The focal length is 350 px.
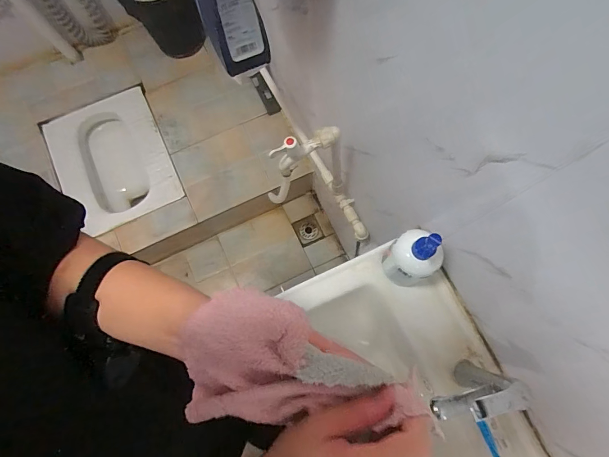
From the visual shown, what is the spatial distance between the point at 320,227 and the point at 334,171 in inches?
24.07

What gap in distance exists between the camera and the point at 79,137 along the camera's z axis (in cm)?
143.1

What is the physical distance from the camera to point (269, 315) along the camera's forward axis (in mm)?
243

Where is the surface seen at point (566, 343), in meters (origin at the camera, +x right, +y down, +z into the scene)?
(0.307, 0.135, 0.410)

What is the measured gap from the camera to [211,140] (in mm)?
1364

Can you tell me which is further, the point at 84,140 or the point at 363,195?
the point at 84,140

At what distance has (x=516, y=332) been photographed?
49.1 cm

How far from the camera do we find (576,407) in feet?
1.443

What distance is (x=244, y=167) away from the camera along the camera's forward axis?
1.326 meters

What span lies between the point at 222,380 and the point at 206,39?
1435 millimetres

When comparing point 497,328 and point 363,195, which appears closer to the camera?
point 497,328

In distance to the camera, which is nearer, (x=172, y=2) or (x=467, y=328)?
(x=467, y=328)

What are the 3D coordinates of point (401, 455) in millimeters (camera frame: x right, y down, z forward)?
(59, 138, 214)

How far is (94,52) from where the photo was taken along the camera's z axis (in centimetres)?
145.9

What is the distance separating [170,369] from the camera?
39.5 centimetres

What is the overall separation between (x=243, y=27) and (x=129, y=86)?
101.2 centimetres

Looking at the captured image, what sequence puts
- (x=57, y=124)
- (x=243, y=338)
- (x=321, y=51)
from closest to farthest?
1. (x=243, y=338)
2. (x=321, y=51)
3. (x=57, y=124)

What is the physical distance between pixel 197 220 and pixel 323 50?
76.5 cm

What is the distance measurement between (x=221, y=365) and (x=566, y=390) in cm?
44.9

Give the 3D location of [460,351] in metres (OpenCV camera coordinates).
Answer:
(0.264, 0.209, 0.595)

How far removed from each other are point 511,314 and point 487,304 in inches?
1.81

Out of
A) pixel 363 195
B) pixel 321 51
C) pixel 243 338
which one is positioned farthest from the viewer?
pixel 363 195

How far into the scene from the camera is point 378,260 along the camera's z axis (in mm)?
628
